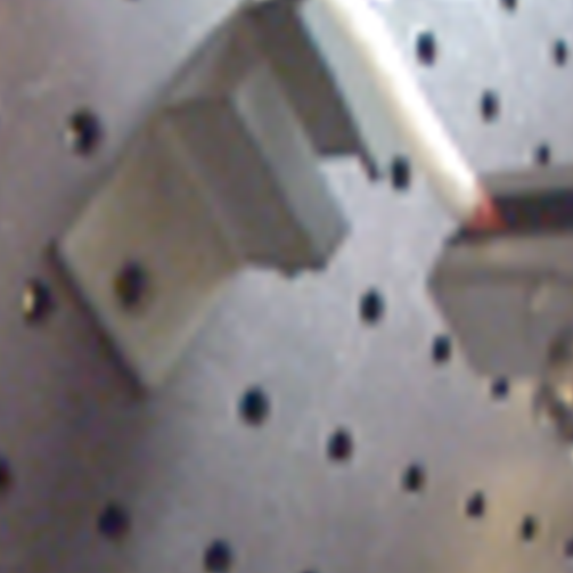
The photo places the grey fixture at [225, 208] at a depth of 16 cm.
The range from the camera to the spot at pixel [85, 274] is 15 cm.
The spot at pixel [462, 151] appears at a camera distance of 21 cm.
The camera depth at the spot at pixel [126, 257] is 15 cm.
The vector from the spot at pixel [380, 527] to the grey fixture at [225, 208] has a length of 7 cm.
